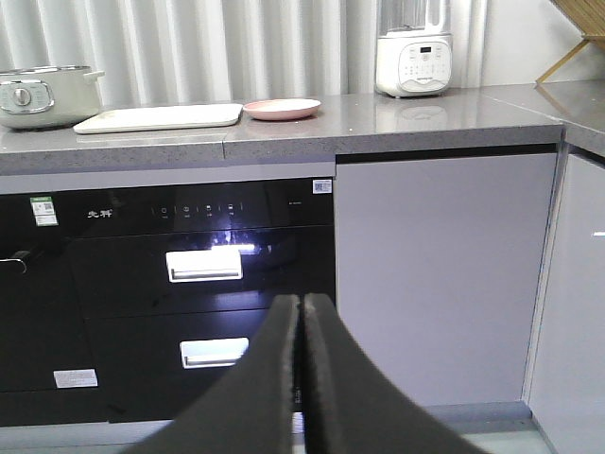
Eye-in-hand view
Prompt: Of point 158,160 and point 216,361, which one is farther from the camera?
Response: point 216,361

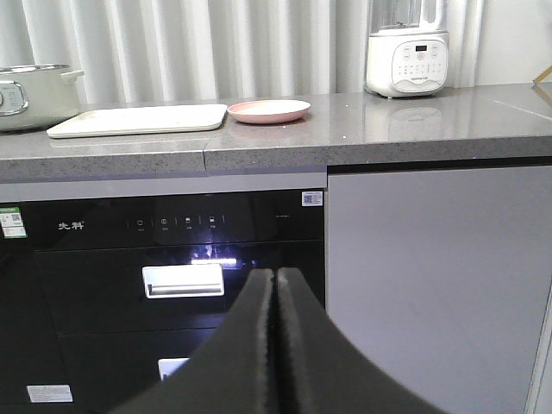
Prompt: Of point 431,146 and point 106,388, which one is farther from the camera?
Response: point 106,388

